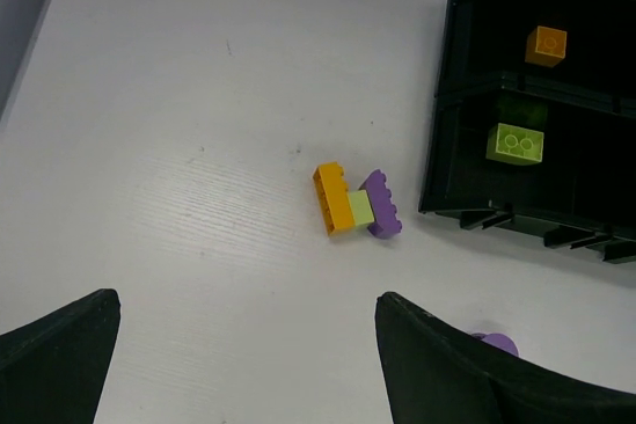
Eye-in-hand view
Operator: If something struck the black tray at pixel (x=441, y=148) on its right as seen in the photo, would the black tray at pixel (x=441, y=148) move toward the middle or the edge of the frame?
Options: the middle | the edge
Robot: the middle
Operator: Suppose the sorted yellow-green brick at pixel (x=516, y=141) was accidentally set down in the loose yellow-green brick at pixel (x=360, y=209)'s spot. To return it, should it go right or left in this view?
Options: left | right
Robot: right
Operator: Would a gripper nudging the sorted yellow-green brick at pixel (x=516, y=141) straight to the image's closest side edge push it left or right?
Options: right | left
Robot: right
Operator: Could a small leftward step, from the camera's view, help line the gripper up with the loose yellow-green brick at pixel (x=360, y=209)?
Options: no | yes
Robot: no
